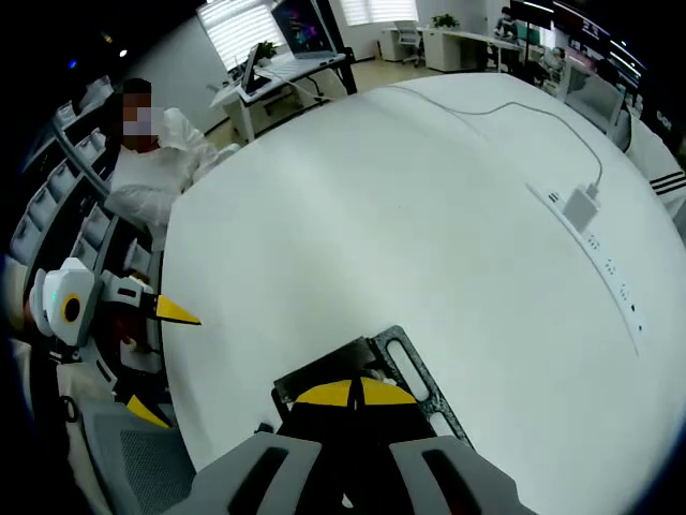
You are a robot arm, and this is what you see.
Can you tell how far the spot at pixel column 202, row 230 is from the camera? Report lengths in cm. It's about 32.9 centimetres away.
For the spot at pixel column 332, row 173 and the spot at pixel column 251, row 270, which is farther from the camera? Farther: the spot at pixel column 332, row 173
What is the direct line distance between the spot at pixel column 460, row 317 and the spot at pixel column 473, row 161? Report lengths in cm. My estimate is 22.7 centimetres.
Give the 3D distance separating the spot at pixel column 251, row 270 and the spot at pixel column 202, row 230. Report lengths in cm. I'd say 17.1 centimetres.
